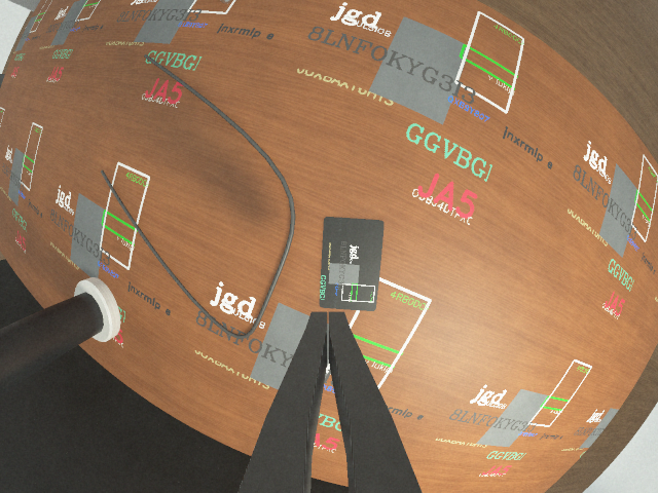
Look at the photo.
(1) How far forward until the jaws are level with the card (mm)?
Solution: 88 mm
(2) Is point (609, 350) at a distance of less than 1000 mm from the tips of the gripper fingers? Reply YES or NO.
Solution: YES
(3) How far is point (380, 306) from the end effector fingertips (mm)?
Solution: 100 mm
